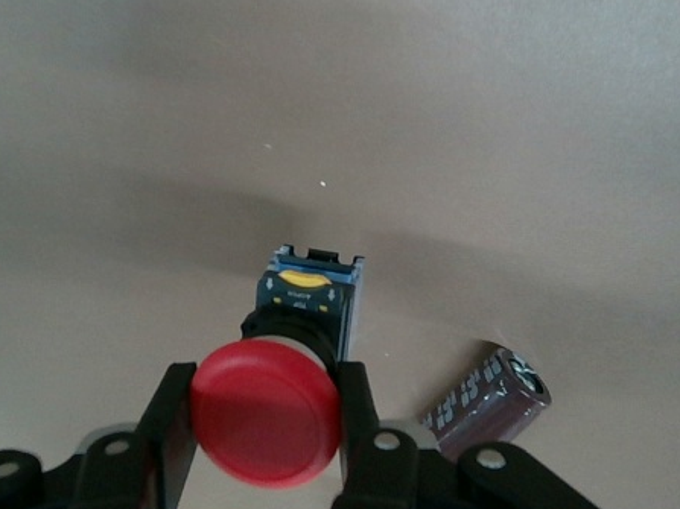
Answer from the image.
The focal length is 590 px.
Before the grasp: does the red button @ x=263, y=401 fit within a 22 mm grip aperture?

no

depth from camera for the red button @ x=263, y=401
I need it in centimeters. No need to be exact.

14 cm

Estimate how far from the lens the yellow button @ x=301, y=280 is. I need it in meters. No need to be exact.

0.17 m

